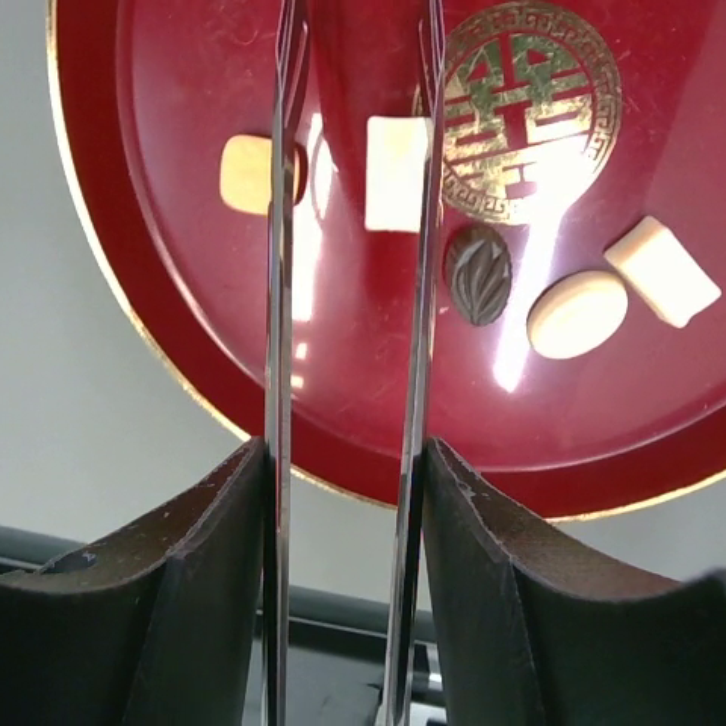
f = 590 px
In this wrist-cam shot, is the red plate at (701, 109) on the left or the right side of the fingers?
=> To bring the tool in line with the red plate, nudge it right.
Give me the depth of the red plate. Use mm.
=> The depth of the red plate is 198mm.
